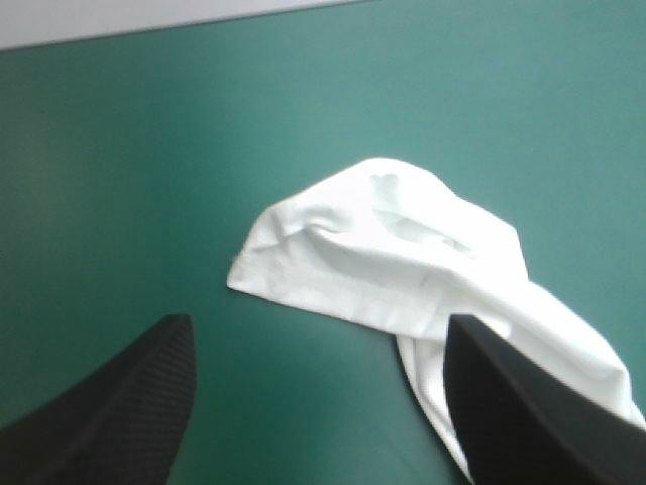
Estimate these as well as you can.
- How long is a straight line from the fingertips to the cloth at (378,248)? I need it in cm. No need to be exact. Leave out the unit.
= 17
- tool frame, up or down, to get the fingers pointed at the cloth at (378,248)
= down
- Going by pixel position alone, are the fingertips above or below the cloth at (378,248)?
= below
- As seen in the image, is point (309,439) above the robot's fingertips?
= no
